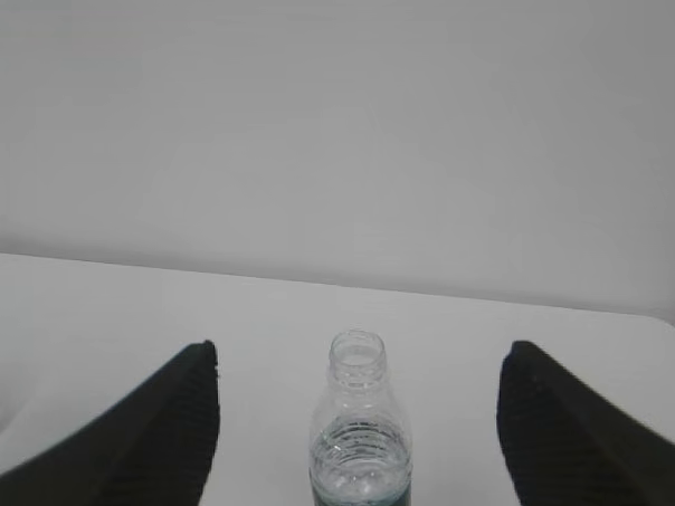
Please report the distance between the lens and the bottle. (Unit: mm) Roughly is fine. 298
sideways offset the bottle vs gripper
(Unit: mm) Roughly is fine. right 5
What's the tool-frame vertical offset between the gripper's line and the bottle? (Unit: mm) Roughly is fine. down 149
